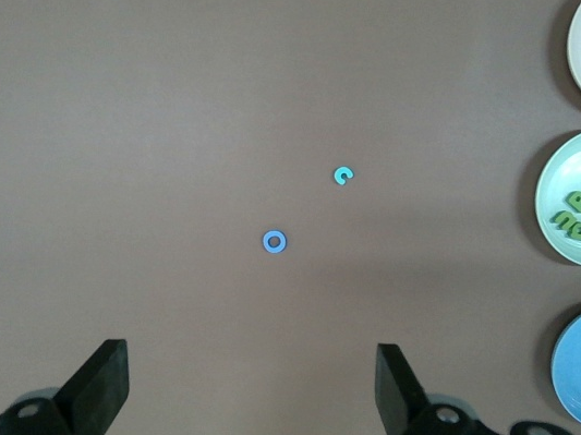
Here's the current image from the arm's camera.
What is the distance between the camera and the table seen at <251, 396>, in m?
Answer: 0.646
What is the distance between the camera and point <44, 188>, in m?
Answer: 0.603
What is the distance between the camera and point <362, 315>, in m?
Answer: 0.633
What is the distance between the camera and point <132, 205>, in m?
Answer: 0.609
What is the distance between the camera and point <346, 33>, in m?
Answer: 0.583
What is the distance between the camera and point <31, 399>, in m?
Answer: 0.113
